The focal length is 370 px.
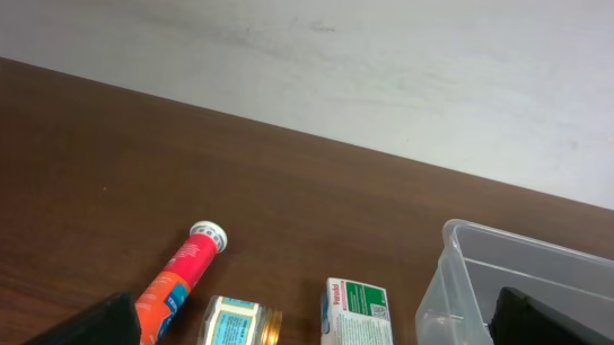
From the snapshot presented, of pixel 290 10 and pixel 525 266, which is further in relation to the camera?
pixel 290 10

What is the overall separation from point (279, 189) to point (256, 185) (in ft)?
0.093

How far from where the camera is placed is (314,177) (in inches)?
19.86

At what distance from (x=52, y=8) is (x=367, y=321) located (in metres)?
0.650

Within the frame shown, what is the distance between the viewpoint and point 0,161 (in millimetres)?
388

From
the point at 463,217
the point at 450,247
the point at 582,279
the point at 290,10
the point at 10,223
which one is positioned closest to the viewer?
the point at 450,247

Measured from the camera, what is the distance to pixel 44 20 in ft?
1.936

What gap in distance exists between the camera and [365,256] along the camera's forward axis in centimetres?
38.1

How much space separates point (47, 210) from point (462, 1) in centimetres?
56.0

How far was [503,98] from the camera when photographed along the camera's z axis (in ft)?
1.854

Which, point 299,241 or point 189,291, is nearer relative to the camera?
point 189,291

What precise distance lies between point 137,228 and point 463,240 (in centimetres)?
28.9

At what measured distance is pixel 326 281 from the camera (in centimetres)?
30.7

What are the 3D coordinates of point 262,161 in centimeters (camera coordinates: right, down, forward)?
(-6.1, -1.5, 51.0)

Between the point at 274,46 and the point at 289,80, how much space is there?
5.6 cm

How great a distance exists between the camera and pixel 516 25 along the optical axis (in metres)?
0.516

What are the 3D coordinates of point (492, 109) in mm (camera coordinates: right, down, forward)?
(296, -100, 574)

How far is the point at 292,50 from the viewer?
1.864 feet

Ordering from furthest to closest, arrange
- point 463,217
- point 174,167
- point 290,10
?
1. point 290,10
2. point 463,217
3. point 174,167

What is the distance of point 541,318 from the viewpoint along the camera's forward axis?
0.074m

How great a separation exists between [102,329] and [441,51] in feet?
1.861

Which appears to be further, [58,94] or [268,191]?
[58,94]

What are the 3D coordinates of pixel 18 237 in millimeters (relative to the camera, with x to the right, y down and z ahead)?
(-238, 54, 307)
